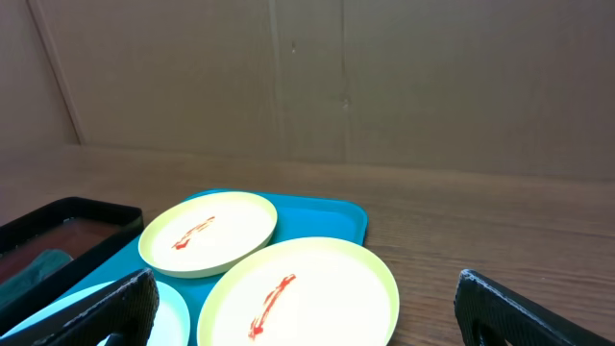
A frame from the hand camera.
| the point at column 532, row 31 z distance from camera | 465 millimetres |
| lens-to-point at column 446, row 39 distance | 505 millimetres |
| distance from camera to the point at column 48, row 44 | 797 millimetres |
